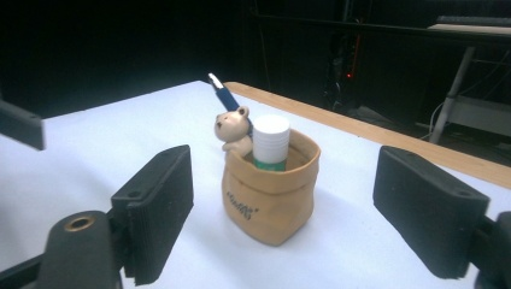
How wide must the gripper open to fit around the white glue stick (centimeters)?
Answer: 2.4 centimetres
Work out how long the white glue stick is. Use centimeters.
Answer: 4.0 centimetres
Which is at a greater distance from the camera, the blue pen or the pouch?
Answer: The blue pen
